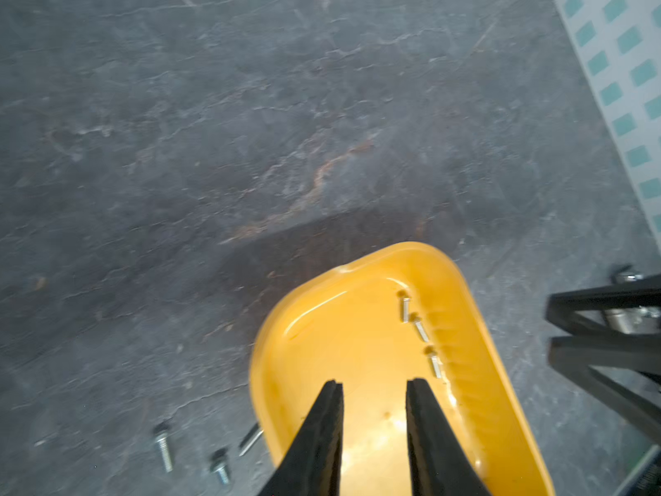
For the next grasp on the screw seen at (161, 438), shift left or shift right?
Left.
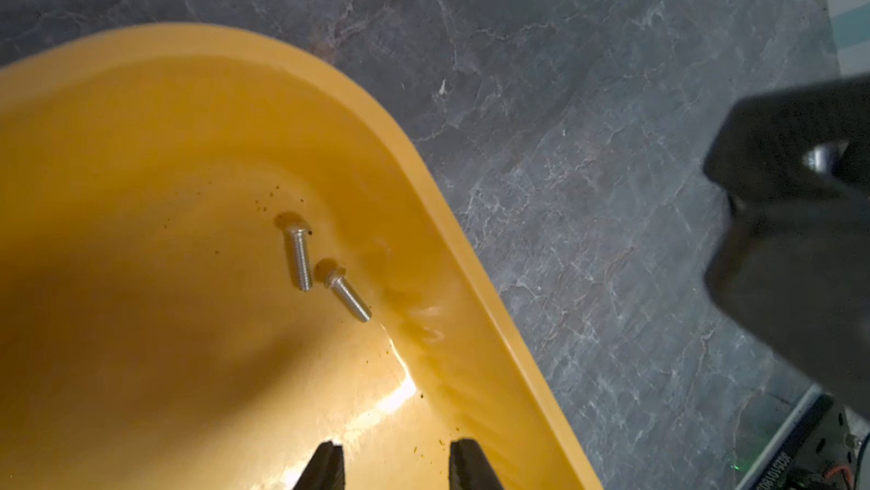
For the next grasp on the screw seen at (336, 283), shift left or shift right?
Left.
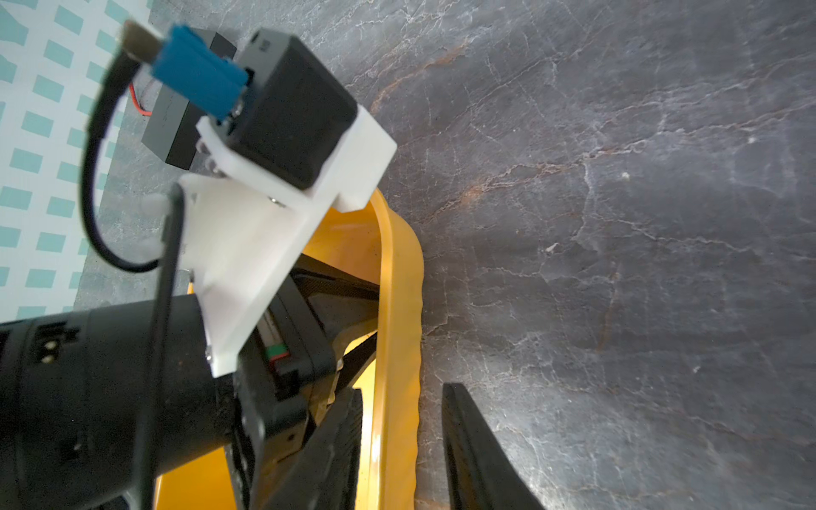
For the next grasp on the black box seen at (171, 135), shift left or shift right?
Left.
